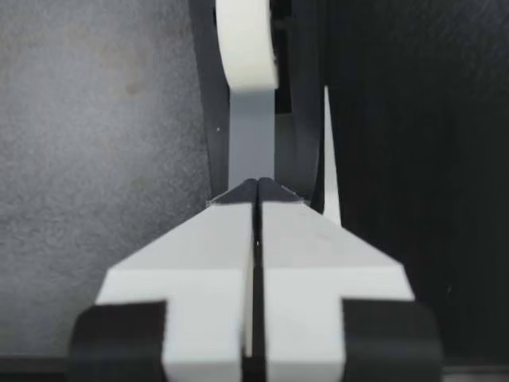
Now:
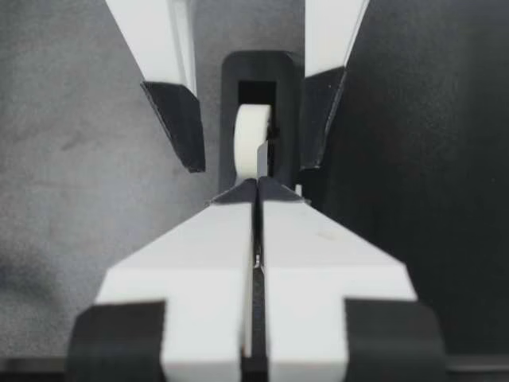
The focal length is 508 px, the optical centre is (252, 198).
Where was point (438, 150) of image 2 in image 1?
out of view
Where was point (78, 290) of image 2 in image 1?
[19, 287]
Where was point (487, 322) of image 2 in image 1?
out of view
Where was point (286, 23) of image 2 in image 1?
out of view
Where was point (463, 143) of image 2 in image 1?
out of view
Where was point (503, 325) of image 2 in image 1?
out of view
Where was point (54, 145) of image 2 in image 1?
out of view
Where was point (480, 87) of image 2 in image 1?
out of view
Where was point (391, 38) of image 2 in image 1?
out of view
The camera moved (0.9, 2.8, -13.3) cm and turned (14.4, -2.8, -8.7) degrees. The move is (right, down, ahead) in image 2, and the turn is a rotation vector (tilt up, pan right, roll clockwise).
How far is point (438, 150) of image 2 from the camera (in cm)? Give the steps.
Same point in image 1: out of view, so can't triangulate
Estimated depth: about 37.0 cm
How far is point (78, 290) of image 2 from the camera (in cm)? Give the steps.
Same point in image 1: (19, 287)
Lens distortion: small
Without the rotation = (19, 287) rotated by (-14.4, 2.8, 8.7) degrees = (12, 386)
Disparity in y = 386 - 290 = 96 px
Pixels from centre = 386 - 198 = 188 px
Depth = (focal length * move down - pixels from centre * move ahead) / disparity = (508 * 2.8 - 188 * (-13.3)) / 96 = (1422.4 - (-2500.4)) / 96 = 3922.8 / 96 = 40.9 cm
